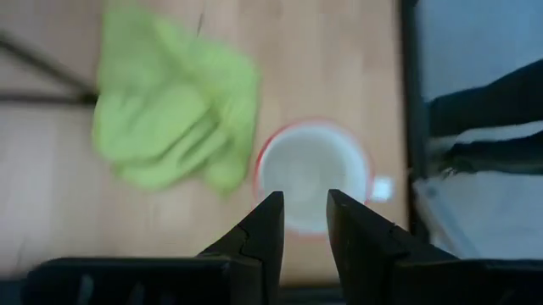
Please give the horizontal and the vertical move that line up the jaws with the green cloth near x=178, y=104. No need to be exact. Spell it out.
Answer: Left by ten centimetres / up by one centimetre
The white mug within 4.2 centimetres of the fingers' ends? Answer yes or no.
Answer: No
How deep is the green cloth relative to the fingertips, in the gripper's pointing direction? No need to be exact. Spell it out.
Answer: Seventeen centimetres
